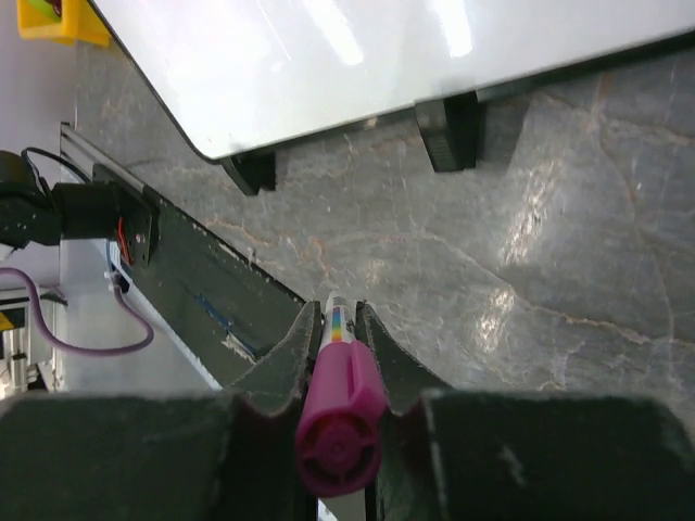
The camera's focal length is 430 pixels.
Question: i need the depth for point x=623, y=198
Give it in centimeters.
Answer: 14.7 centimeters.

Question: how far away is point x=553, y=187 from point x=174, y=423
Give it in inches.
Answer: 6.5 inches.

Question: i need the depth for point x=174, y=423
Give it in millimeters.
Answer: 33 millimeters.

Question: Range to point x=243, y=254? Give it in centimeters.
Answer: 32.4 centimeters.

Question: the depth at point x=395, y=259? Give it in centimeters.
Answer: 22.2 centimeters.

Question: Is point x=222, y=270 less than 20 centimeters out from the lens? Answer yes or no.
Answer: No.

